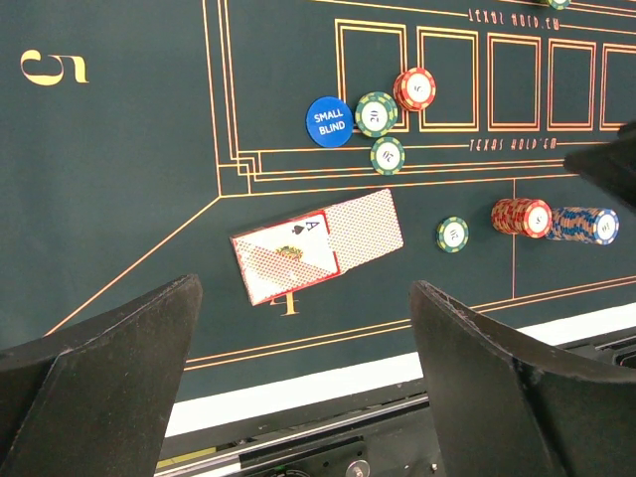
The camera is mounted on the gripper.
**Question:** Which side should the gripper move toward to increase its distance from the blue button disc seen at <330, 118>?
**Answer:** left

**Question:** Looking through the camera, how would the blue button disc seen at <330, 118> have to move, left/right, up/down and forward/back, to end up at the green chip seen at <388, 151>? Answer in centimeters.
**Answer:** 6.1 centimeters right, 2.6 centimeters down, 2.4 centimeters forward

